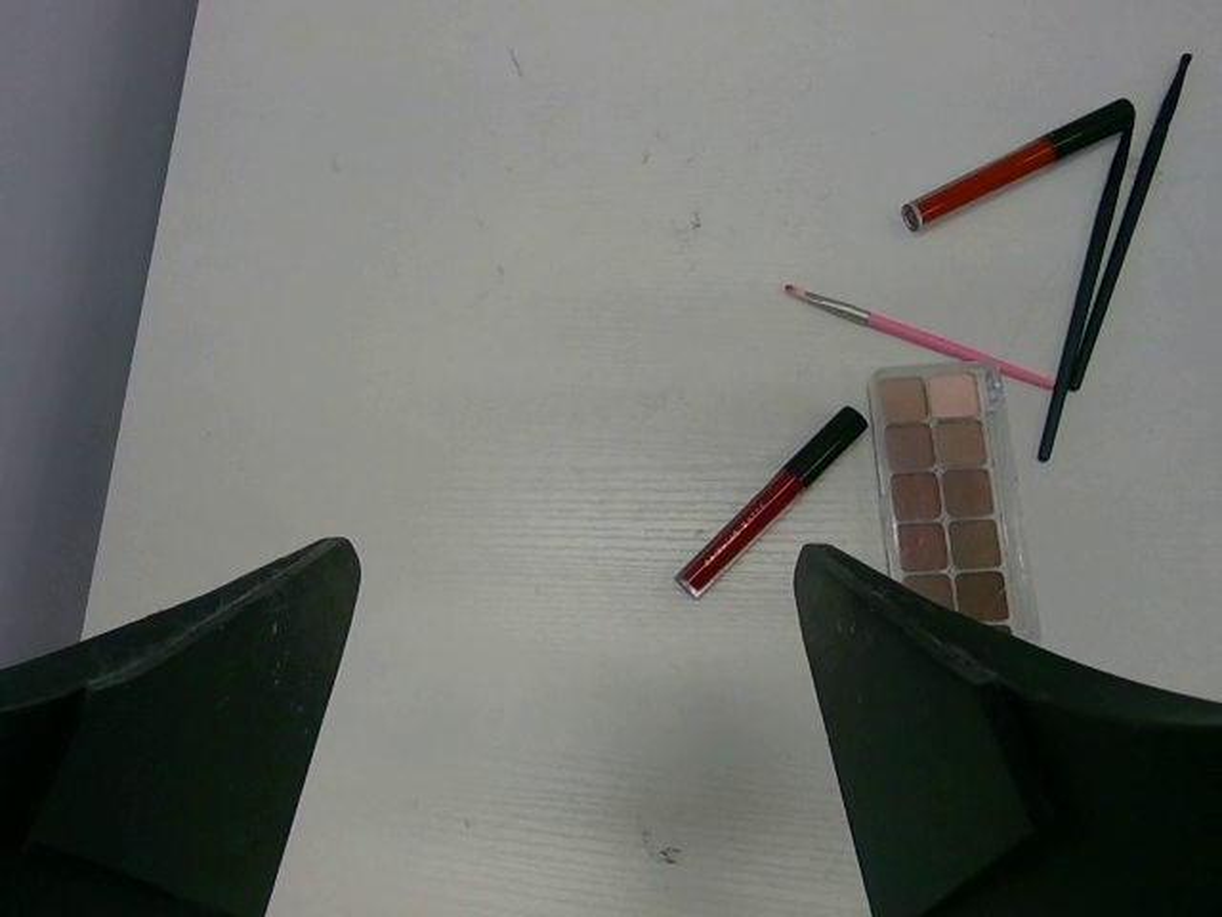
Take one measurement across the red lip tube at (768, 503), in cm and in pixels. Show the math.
Physical span ≈ 10.3 cm
Edge pixels: (684, 589), (859, 413)
Apparent span = sqrt((859 - 684)^2 + (589 - 413)^2) = 248 px
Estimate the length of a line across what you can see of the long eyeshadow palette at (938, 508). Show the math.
Physical span ≈ 5.3 cm
Edge pixels: (882, 517), (1014, 497)
Apparent span = sqrt((1014 - 882)^2 + (517 - 497)^2) = 134 px
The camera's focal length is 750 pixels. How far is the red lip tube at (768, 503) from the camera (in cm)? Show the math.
Distance from the camera = focal length * physical span / apparent span = 750 * 10.3 / 248 = 31.1 cm
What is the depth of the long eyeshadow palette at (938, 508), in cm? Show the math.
Distance from the camera = focal length * physical span / apparent span = 750 * 5.3 / 134 = 29.7 cm
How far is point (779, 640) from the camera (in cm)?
30.7
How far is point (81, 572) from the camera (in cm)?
37.7
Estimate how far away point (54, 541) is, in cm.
37.3
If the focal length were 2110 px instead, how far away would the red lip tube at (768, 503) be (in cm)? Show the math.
Distance from the camera = focal length * physical span / apparent span = 2110 * 10.3 / 248 = 87.6 cm
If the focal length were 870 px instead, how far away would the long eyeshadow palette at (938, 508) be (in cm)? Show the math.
Distance from the camera = focal length * physical span / apparent span = 870 * 5.3 / 134 = 34.4 cm
